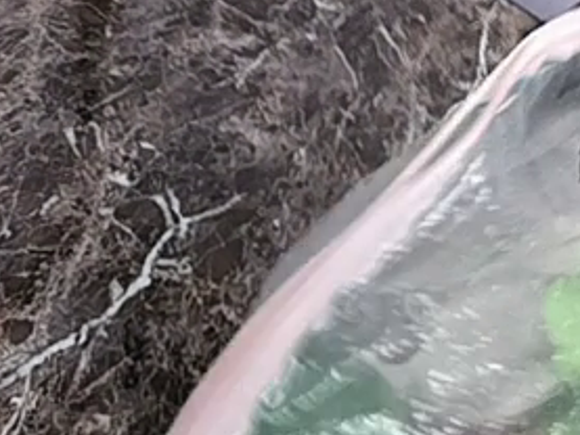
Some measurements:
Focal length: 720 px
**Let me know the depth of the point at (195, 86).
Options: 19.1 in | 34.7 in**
19.1 in

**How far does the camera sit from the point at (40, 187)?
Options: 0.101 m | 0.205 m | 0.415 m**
0.415 m

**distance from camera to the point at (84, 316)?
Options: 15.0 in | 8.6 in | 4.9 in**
15.0 in

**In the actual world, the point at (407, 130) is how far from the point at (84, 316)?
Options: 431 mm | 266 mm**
266 mm

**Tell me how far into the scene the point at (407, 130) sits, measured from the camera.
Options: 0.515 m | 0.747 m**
0.515 m

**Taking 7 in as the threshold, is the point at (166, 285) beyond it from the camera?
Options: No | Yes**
Yes

